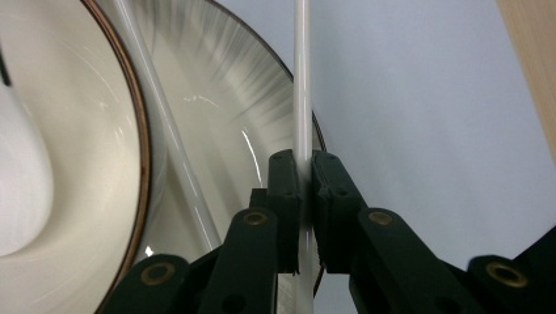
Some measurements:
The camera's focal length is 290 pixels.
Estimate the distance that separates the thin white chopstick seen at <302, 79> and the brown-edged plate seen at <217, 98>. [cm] About 4.6 cm
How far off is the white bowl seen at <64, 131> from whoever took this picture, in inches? About 4.2 in
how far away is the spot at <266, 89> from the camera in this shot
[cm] About 11.8 cm
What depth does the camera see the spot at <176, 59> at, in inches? About 4.7 in
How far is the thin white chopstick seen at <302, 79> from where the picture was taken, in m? About 0.095 m
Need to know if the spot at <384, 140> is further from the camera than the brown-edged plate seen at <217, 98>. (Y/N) Y
